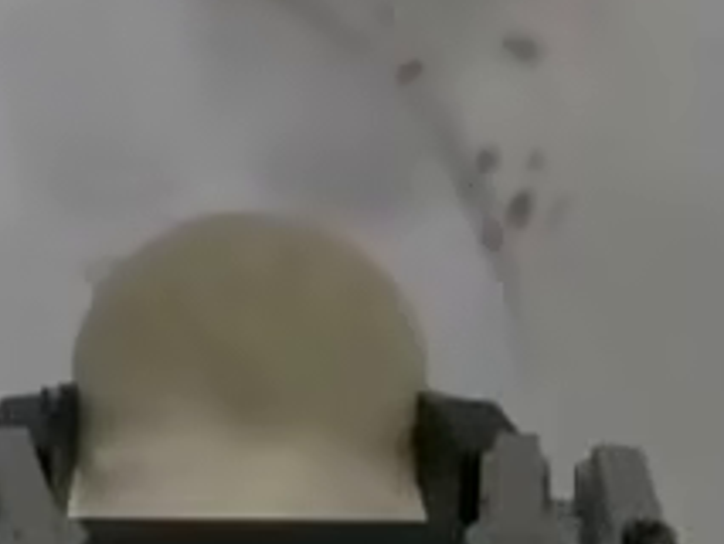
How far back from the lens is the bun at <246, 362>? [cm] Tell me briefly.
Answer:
Measured from the camera, the bun at <246, 362> is 22.8 centimetres away.
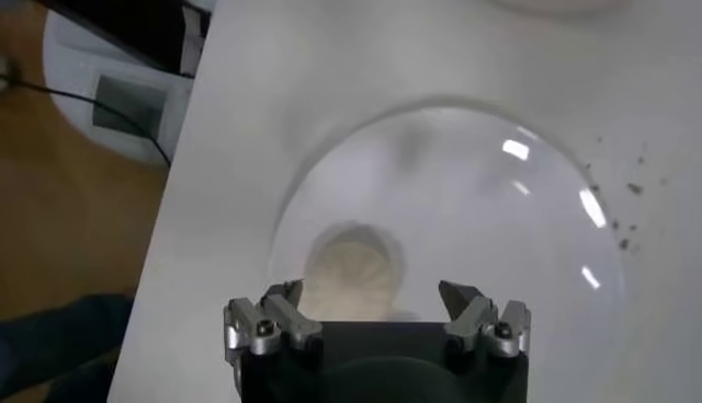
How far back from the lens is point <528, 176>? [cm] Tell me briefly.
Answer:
Measured from the camera, point <528, 176> is 33.9 centimetres away.
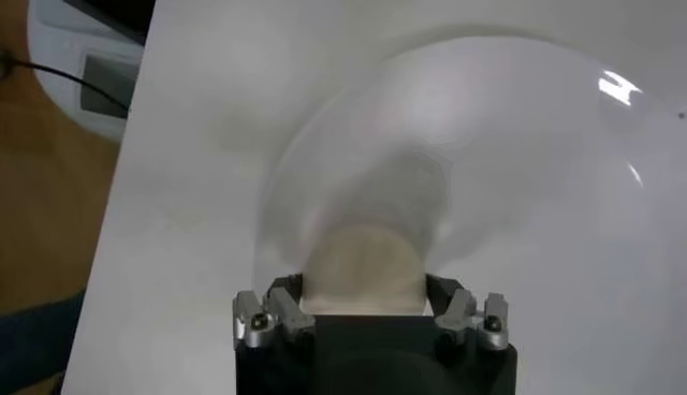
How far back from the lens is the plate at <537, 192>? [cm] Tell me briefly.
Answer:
Measured from the camera, the plate at <537, 192> is 24.8 centimetres away.
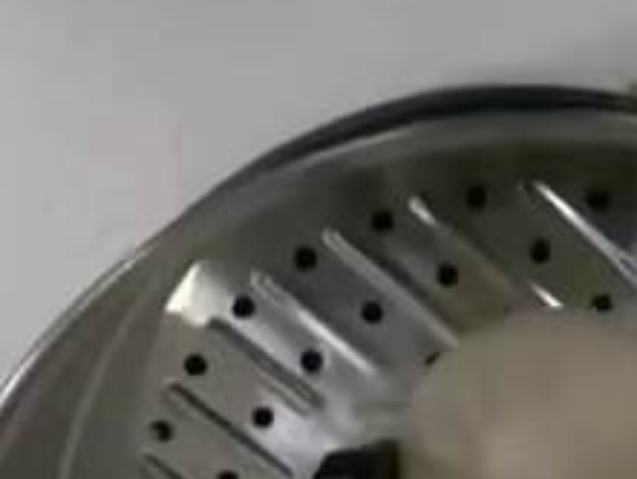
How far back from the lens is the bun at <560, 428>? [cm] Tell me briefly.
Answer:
Measured from the camera, the bun at <560, 428> is 22.1 centimetres away.
